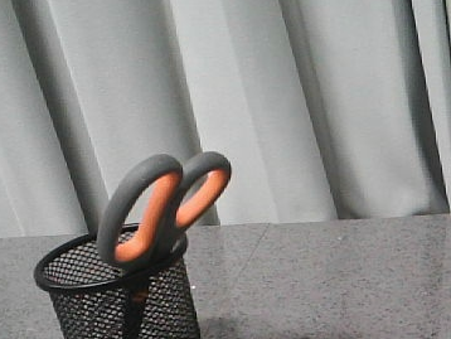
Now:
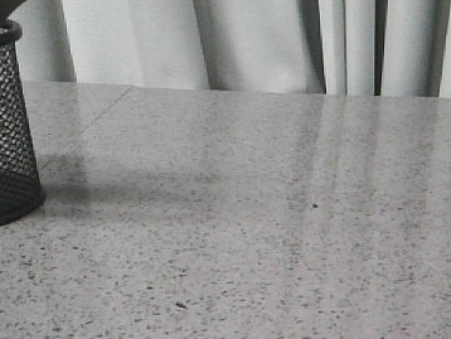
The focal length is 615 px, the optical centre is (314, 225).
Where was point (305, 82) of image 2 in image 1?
[428, 200]
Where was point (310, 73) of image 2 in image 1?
[432, 191]
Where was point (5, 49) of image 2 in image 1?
[177, 264]
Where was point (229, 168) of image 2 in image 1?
[369, 321]
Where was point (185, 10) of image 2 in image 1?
[311, 152]
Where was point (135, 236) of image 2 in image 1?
out of view
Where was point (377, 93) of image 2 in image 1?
out of view
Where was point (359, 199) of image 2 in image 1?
out of view
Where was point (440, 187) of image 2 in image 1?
out of view
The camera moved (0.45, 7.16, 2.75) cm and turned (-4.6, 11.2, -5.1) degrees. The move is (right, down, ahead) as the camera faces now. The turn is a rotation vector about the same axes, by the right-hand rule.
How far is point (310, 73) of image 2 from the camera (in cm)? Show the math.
Match in image 1: (432, 191)
Lens distortion: small
Without the rotation = (432, 191) rotated by (4.6, -11.2, 5.1) degrees = (316, 147)
Shift in y = 147 - 73 = 74 px
Pixels from centre = 147 - 225 = -78 px
Depth = (focal length * move down - pixels from centre * move ahead) / shift = (615 * 7.16 - (-78) * 2.75) / 74 = (4403.4 - (-214.5)) / 74 = 4617.9 / 74 = 62.4 cm
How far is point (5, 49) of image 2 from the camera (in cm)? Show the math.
Match in image 1: (177, 264)
Lens distortion: small
Without the rotation = (177, 264) rotated by (4.6, -11.2, 5.1) degrees = (43, 197)
Shift in y = 197 - 49 = 148 px
Pixels from centre = 197 - 225 = -28 px
Depth = (focal length * move down - pixels from centre * move ahead) / shift = (615 * 7.16 - (-28) * 2.75) / 148 = (4403.4 - (-77)) / 148 = 4480.4 / 148 = 30.3 cm
